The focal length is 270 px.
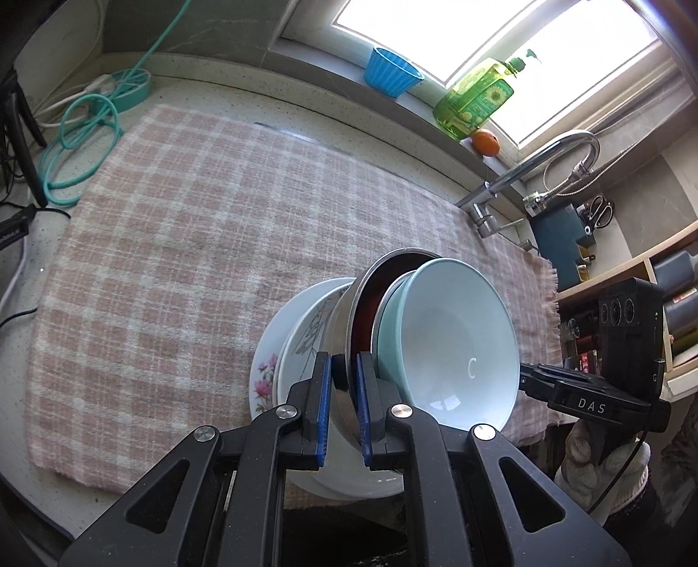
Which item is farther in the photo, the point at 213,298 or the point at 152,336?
the point at 213,298

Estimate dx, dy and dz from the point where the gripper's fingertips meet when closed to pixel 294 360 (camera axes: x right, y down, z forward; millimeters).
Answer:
(-34, 15, 50)

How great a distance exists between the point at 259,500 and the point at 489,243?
546 mm

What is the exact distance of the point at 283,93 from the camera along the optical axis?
0.37m

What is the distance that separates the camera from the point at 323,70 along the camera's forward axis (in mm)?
341

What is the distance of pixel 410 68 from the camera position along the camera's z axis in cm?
39.0

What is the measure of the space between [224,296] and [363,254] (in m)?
0.16

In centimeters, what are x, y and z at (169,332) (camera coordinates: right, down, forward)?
(-13.8, 3.4, 17.7)

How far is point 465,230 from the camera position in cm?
43.4

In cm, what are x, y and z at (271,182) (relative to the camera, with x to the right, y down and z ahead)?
(-8.0, -11.7, 27.0)

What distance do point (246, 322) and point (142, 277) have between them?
10.1 centimetres

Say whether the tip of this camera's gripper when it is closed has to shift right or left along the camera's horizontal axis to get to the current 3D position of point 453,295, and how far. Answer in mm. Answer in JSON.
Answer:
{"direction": "right", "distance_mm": 69}

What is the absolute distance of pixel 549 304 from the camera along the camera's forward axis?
530mm

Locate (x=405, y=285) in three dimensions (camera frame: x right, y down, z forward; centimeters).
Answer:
(3.0, -0.2, 12.7)

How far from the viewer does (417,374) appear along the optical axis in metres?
0.14

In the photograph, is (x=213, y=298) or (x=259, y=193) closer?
(x=213, y=298)

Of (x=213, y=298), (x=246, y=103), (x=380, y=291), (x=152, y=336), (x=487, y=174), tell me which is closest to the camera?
(x=380, y=291)

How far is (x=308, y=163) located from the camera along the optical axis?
0.31m

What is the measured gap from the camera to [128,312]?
164mm

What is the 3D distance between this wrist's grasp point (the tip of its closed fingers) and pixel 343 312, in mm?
24

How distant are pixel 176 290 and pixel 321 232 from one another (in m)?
0.16

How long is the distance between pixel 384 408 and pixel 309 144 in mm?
348

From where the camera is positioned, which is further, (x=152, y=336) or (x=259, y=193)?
(x=259, y=193)

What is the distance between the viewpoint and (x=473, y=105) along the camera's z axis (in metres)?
0.39

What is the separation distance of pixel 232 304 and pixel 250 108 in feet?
1.11

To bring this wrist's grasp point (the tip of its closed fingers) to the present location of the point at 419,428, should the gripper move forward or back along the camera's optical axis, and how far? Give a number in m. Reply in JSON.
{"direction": "back", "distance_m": 0.062}

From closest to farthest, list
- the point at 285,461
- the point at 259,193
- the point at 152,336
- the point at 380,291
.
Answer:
1. the point at 285,461
2. the point at 380,291
3. the point at 152,336
4. the point at 259,193
